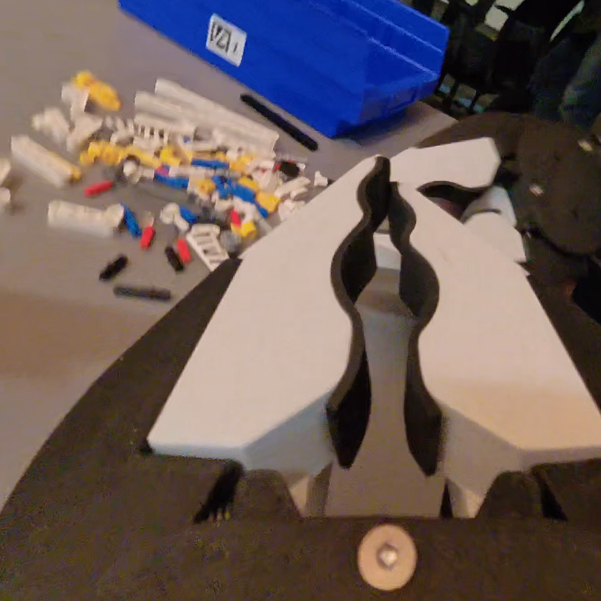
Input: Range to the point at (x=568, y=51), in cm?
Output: Somewhere near 167.2 cm.
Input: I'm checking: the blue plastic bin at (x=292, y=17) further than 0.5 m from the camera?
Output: nope
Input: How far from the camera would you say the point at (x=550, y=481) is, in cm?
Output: Estimated at 6.1 cm.
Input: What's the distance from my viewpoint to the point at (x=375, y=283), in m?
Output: It's roughly 0.309 m from the lens.
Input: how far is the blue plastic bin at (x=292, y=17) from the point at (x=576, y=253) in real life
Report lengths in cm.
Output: Estimated: 30.8 cm.
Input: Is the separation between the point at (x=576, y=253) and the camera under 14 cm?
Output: nope
